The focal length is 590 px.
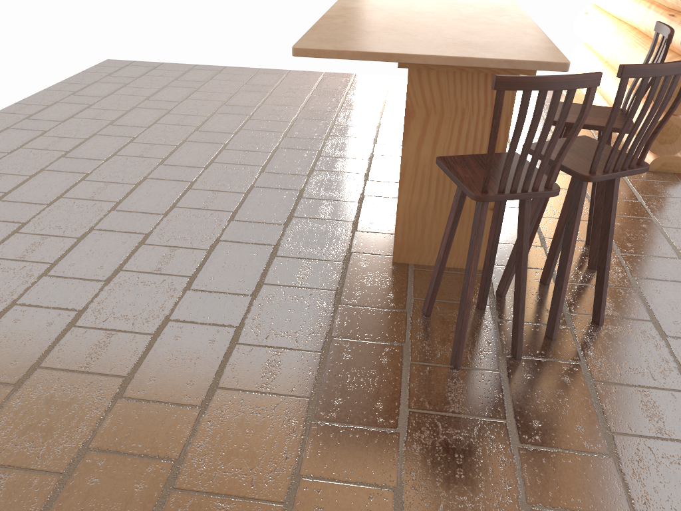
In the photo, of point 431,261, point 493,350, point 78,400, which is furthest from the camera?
point 431,261

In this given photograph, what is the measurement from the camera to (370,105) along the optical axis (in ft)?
20.2

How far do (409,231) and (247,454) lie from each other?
1.61 metres

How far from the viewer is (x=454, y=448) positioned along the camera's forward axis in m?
2.29

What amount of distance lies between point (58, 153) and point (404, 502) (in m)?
4.07

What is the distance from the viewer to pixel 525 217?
2.46 metres

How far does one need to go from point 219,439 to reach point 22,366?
1.02m

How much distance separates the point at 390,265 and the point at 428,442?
131cm

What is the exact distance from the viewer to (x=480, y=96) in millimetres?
2925

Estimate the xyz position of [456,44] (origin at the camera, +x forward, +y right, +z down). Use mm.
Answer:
(2737, 539, -980)

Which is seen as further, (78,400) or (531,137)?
(78,400)

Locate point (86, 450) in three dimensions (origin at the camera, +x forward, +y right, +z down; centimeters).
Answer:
(223, -96, 74)

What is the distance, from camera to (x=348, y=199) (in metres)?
4.18

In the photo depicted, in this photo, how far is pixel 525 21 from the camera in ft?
11.0

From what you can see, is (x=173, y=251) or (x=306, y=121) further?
(x=306, y=121)

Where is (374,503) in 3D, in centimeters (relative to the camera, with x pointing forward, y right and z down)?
(207, 12, 87)

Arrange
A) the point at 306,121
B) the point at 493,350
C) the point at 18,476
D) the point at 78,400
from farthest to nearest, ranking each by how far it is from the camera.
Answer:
the point at 306,121 > the point at 493,350 > the point at 78,400 > the point at 18,476

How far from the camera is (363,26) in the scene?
308 cm

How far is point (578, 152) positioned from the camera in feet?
8.84

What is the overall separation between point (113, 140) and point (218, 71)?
99.5 inches

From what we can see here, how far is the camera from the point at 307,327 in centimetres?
292

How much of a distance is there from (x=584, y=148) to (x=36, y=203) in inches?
136

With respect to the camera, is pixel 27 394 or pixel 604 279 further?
pixel 604 279
